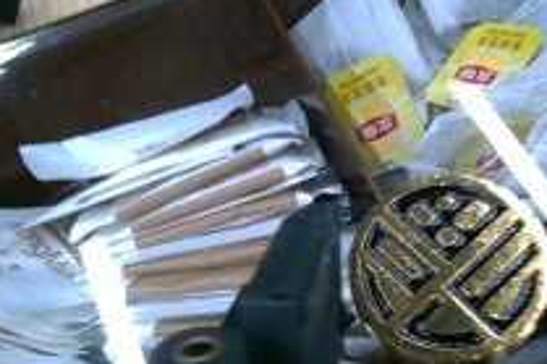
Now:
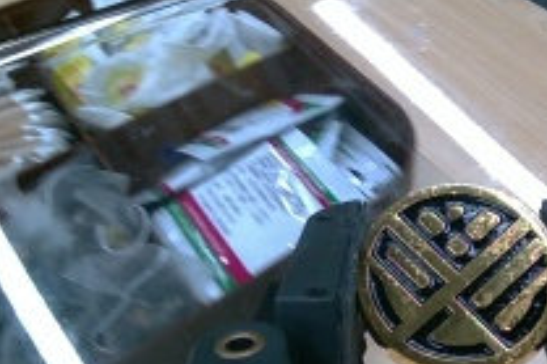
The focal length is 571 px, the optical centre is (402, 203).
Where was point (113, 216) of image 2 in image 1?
out of view
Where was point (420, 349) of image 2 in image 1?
on the gripper
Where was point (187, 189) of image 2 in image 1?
out of view
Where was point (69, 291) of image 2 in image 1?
out of view
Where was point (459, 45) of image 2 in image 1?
out of view
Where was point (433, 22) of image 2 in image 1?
out of view
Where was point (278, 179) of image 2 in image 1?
out of view
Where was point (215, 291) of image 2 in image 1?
out of view
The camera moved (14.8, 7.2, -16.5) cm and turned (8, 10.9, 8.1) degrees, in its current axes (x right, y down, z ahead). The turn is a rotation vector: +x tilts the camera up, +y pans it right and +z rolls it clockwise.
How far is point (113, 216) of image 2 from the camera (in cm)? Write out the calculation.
Same point in image 1: out of view, so can't triangulate
Depth by eye: about 24.8 cm
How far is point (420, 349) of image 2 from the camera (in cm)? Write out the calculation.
Same point in image 1: it moves with the camera, so can't triangulate
Depth by eye: about 8.1 cm
